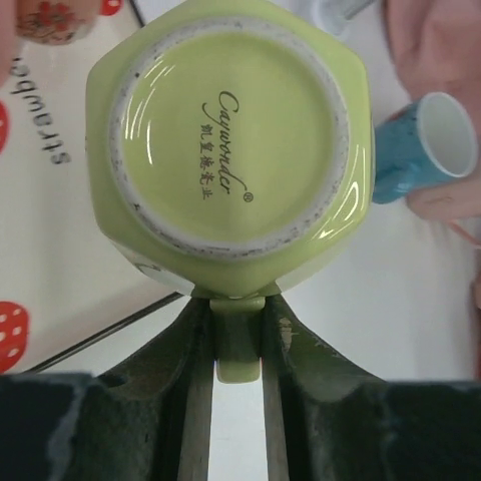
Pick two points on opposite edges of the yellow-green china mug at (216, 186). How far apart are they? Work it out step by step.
True size ≈ 7.2 cm
Endpoints: (128, 257), (364, 69)
Size in the image = √((364 − 128)² + (257 − 69)²) = 302 px
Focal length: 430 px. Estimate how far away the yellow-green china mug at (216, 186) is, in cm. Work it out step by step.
Depth = focal length × true size / size in the image = 430 × 7.2 / 302 = 10.3 cm
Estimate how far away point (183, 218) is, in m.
0.094
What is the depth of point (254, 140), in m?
0.096
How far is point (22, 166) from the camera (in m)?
0.292
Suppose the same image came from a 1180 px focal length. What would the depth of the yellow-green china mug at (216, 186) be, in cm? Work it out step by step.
Depth = focal length × true size / size in the image = 1180 × 7.2 / 302 = 28.1 cm
